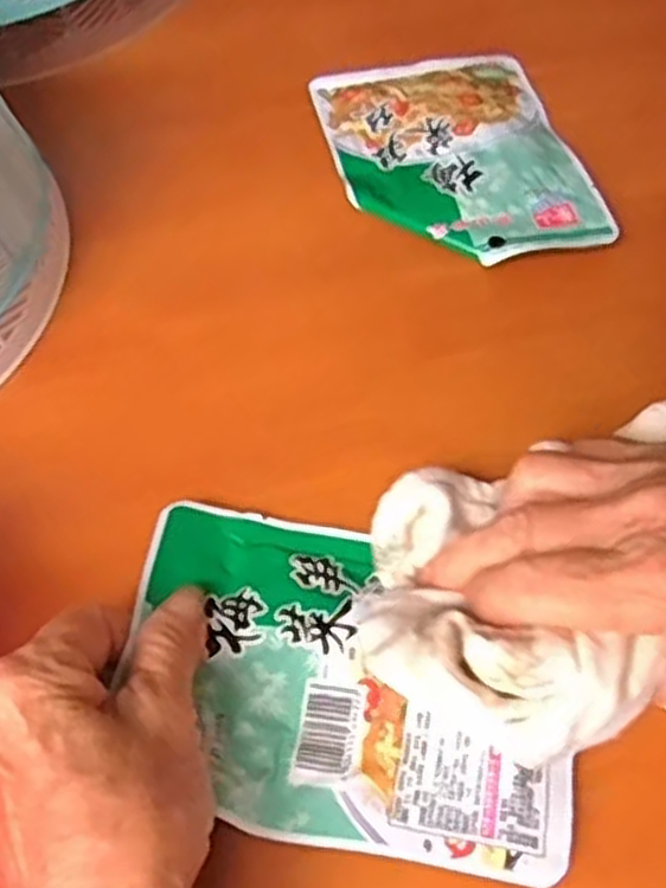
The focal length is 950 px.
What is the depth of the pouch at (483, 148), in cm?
45.5
